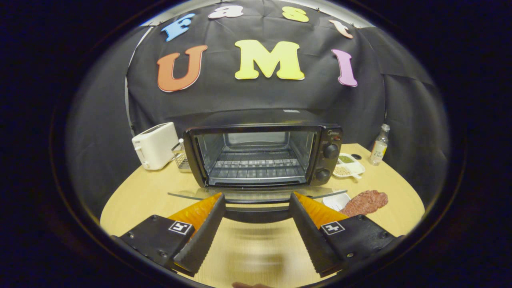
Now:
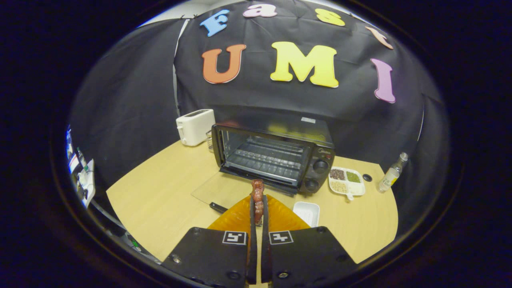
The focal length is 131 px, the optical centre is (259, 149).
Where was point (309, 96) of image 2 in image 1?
[277, 91]
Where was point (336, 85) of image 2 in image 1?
[302, 77]
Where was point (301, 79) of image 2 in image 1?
[267, 75]
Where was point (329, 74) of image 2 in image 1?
[295, 67]
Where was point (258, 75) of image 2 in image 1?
[221, 75]
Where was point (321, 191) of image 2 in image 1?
[329, 179]
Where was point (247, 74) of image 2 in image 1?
[208, 76]
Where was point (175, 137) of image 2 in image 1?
[134, 163]
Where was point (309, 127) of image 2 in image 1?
[299, 117]
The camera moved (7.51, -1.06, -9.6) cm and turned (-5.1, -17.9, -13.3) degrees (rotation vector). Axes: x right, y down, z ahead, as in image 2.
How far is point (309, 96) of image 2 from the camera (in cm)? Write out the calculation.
Match in image 1: (277, 91)
Lens distortion: too large to triangulate
Depth ≈ 56.0 cm
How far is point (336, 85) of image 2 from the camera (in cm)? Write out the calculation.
Match in image 1: (302, 77)
Lens distortion: too large to triangulate
Depth ≈ 48.5 cm
